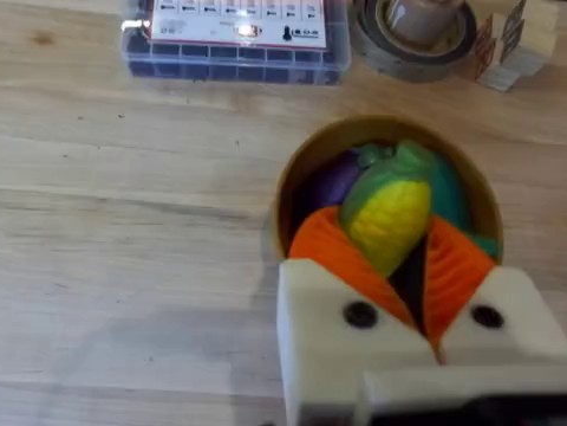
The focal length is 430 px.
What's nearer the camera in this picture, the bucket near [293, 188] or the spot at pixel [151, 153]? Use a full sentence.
Between the bucket near [293, 188] and the spot at pixel [151, 153], the one more in the foreground is the bucket near [293, 188].

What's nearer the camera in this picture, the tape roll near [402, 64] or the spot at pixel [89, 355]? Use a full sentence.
Between the tape roll near [402, 64] and the spot at pixel [89, 355], the one more in the foreground is the spot at pixel [89, 355].

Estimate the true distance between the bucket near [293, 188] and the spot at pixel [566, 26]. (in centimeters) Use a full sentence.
The distance from the bucket near [293, 188] to the spot at pixel [566, 26] is 44.7 centimeters.

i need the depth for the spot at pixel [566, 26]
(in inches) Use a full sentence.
The range from the camera to the spot at pixel [566, 26] is 20.6 inches.

